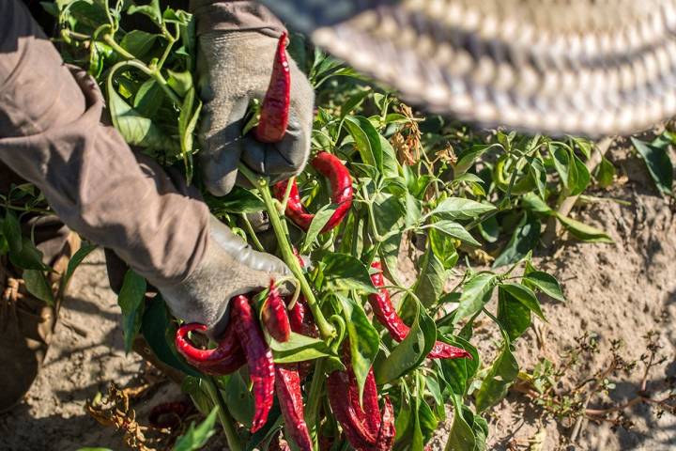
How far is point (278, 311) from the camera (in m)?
1.429
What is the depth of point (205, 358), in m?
1.479
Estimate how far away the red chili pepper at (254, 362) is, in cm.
145.5
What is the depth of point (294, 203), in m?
1.527
